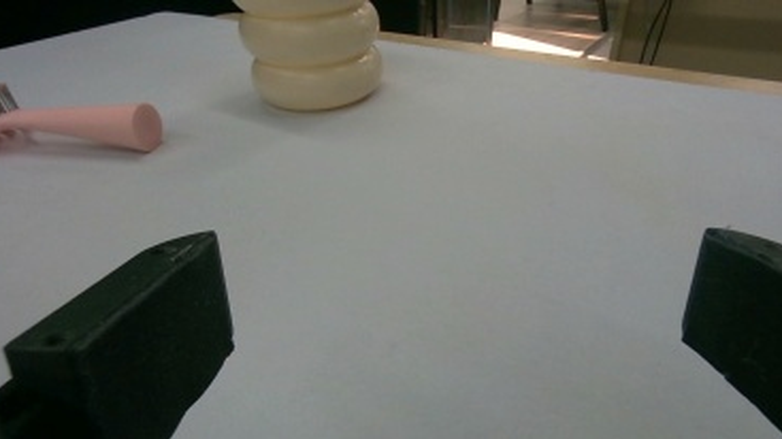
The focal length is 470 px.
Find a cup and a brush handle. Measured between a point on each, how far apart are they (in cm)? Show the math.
Cup: pixel (312, 52), depth ≈ 32.1 cm
Brush handle: pixel (90, 124), depth ≈ 29.8 cm
Difference across the image ≈ 14.9 cm
Depth difference = 32.1 - 29.8 = 2.3 cm
Total distance = sqrt(difference across the image^2 + depth difference^2) = sqrt(14.9^2 + 2.3^2) = 15.1 cm
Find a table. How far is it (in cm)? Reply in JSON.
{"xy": [527, 214], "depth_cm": 23.4}
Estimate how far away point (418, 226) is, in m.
0.230
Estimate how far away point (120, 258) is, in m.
0.220
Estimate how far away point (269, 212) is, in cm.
24.6
